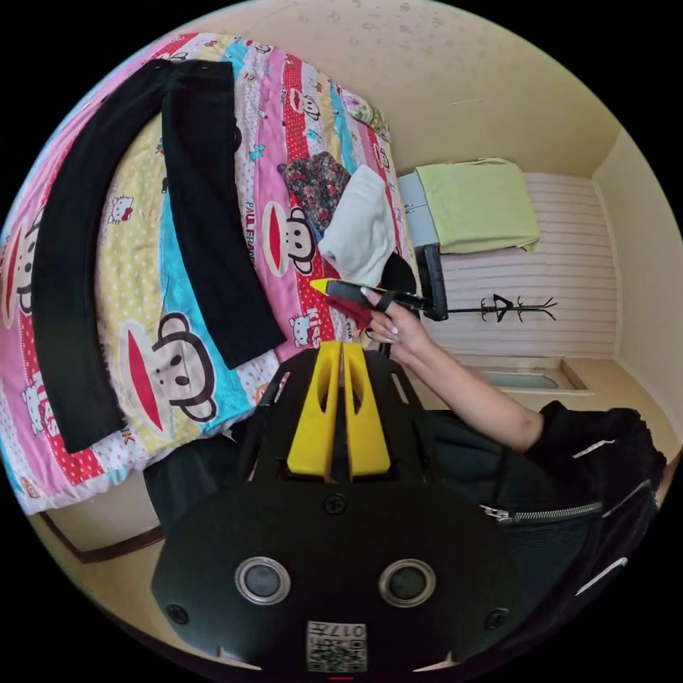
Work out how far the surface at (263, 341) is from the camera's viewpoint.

0.52 m

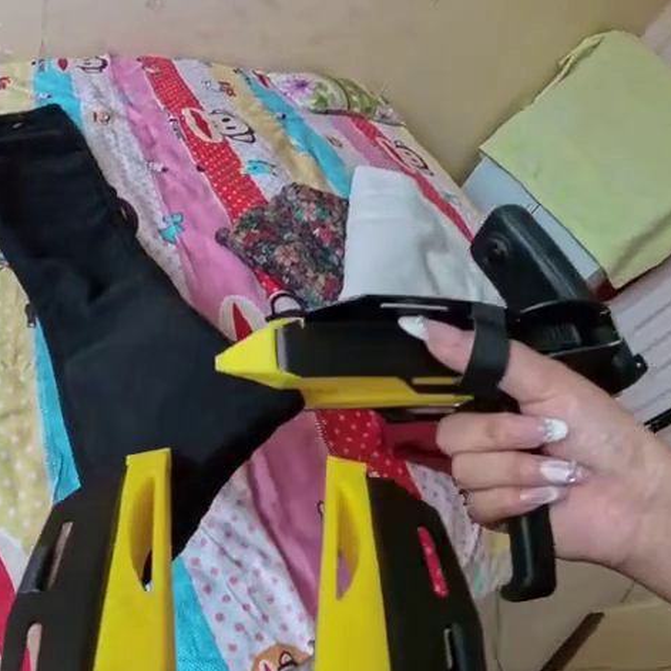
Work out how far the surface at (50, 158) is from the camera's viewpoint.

0.80 m

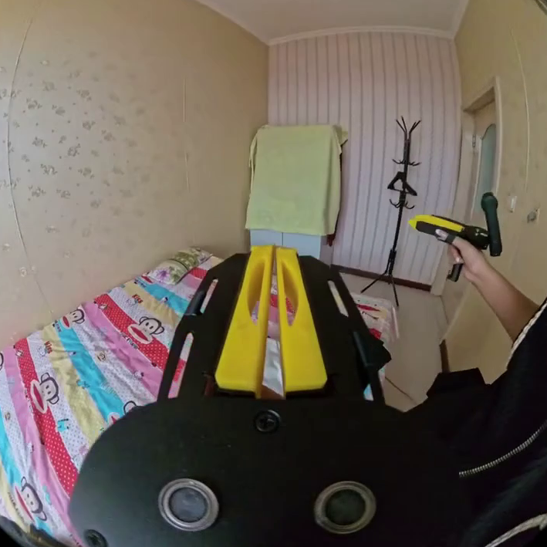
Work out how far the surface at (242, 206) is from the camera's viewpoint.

3.24 m

